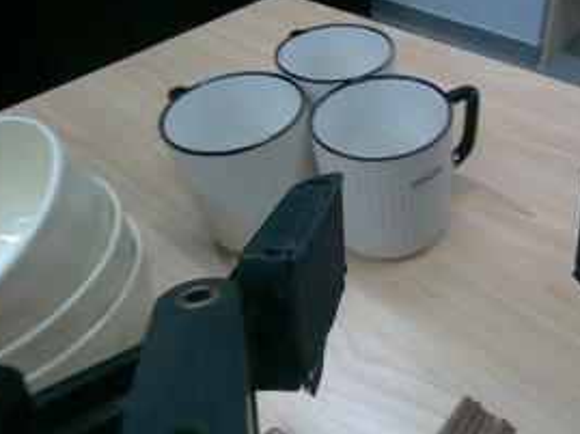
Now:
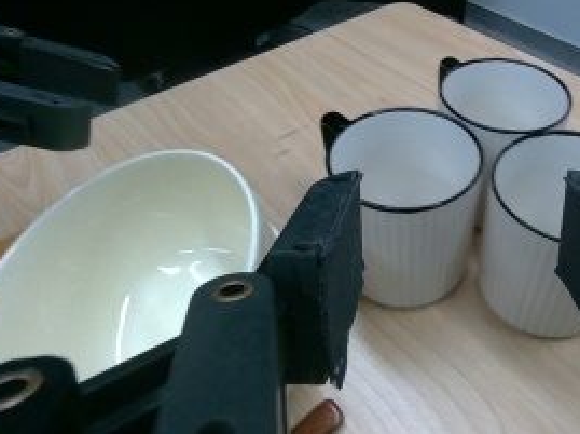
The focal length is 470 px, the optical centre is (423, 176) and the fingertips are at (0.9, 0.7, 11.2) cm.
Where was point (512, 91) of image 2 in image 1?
[343, 50]
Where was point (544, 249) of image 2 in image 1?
[362, 172]
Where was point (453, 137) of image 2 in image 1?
[282, 92]
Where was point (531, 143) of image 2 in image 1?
[352, 89]
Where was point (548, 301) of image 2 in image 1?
[388, 223]
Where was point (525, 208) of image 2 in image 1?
[341, 140]
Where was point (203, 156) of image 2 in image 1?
[14, 118]
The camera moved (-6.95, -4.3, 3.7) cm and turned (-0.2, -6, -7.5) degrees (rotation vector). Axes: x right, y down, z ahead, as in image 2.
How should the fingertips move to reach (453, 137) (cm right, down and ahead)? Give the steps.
In image 1: (282, 92)
Lens distortion: small
Without the rotation = (282, 92) rotated by (0.2, 6, 7.5) degrees = (346, 78)
Parallax in x = 346 - 453 = -107 px
Pixels from centre = 346 - 423 = -77 px
Depth = (focal length * move right - pixels from centre * move ahead) / parallax = (470 * (-6.95) - (-77) * 3.7) / (-107) = (-3266.5 - (-284.9)) / (-107) = -2981.6 / (-107) = 27.9 cm
Right of the camera = (x - centre x) * depth / focal length = (453 - 423) * 27.9 / 470 = 1.8 cm
Down from the camera = (y - centre y) * depth / focal length = (137 - 176) * 27.9 / 470 = -2.3 cm
Offset = (right, down, depth) - fingertips = (1.8, -2.3, 27.9) - (0.9, 0.7, 11.2) = (0.9, -3.0, 16.7) cm
Would closing now pinch that exact spot? no
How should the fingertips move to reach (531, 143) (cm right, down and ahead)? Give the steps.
In image 1: (352, 89)
Lens distortion: small
Without the rotation = (352, 89) rotated by (0.2, 6, 7.5) degrees = (413, 83)
Parallax in x = 413 - 531 = -118 px
Pixels from centre = 413 - 423 = -10 px
Depth = (focal length * move right - pixels from centre * move ahead) / parallax = (470 * (-6.95) - (-10) * 3.7) / (-118) = (-3266.5 - (-37)) / (-118) = -3229.5 / (-118) = 27.4 cm
Right of the camera = (x - centre x) * depth / focal length = (531 - 423) * 27.4 / 470 = 6.3 cm
Down from the camera = (y - centre y) * depth / focal length = (143 - 176) * 27.4 / 470 = -1.9 cm
Offset = (right, down, depth) - fingertips = (6.3, -1.9, 27.4) - (0.9, 0.7, 11.2) = (5.4, -2.6, 16.2) cm
Would closing now pinch that exact spot? no
